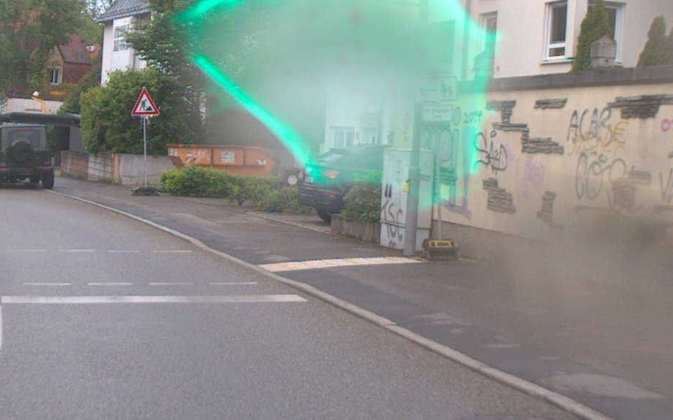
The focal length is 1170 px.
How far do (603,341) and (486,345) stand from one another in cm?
97

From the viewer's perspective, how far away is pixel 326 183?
23.6 m

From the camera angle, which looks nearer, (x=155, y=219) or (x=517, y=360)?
(x=517, y=360)

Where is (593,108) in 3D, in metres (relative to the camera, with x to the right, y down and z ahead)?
(2.79, -1.07, 13.11)

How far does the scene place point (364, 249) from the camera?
57.2 feet

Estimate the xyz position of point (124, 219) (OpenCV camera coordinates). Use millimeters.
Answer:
(-4322, 193, 23743)

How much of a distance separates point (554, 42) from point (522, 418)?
20950 mm

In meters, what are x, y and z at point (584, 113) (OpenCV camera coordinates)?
(2.74, -1.03, 13.28)

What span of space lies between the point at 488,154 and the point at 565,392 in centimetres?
823

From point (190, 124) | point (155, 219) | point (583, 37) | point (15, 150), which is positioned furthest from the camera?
point (190, 124)

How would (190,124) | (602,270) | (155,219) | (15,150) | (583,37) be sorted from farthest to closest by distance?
1. (190,124)
2. (15,150)
3. (583,37)
4. (155,219)
5. (602,270)

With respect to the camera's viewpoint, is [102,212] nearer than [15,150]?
Yes

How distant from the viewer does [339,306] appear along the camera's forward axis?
38.6ft

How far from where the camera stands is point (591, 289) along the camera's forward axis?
12.7 metres

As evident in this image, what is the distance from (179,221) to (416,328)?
13666 millimetres

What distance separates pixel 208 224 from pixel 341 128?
17340mm

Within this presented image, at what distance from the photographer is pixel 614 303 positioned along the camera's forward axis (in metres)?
11.9

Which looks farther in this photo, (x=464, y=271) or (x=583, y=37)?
(x=583, y=37)

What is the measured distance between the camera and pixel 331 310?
37.9 ft

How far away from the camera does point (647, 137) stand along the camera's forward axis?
1210 cm

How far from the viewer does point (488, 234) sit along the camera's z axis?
15585 mm

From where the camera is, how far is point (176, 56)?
4198cm

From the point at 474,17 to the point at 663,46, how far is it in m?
8.08
